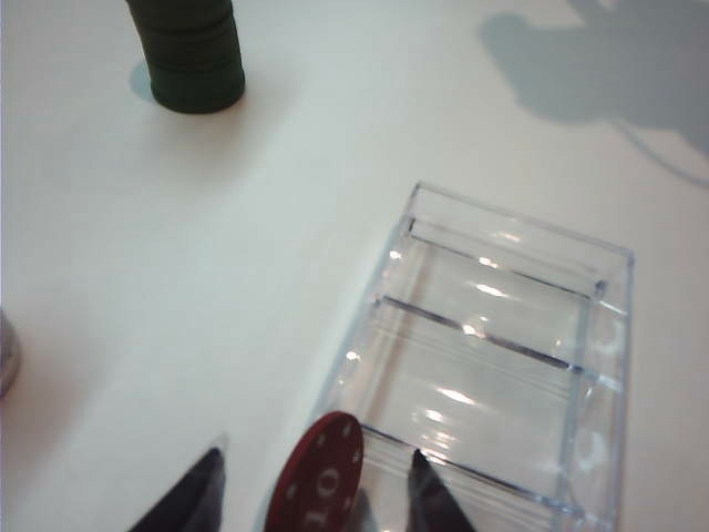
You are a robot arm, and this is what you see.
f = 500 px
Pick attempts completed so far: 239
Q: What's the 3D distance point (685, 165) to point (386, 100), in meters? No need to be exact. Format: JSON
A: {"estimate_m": 0.14}
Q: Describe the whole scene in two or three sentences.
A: A clear plastic tray with divided sections sits on a pale, plain surface, with a dark red disc marked 10 held upright near its lower left, by the dark gripper tips. A dark green cylindrical object stands at the upper left, and part of another rounded object shows at the left edge. A soft shadow falls across the upper right.
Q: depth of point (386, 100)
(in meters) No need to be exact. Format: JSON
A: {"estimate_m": 0.23}
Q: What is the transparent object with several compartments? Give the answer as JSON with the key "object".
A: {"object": "clear plastic tray"}
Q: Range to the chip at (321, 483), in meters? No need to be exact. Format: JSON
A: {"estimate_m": 0.12}
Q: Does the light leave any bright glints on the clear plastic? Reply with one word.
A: Yes
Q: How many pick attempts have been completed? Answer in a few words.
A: 239 pick attempts
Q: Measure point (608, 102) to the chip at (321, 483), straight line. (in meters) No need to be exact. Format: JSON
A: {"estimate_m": 0.23}
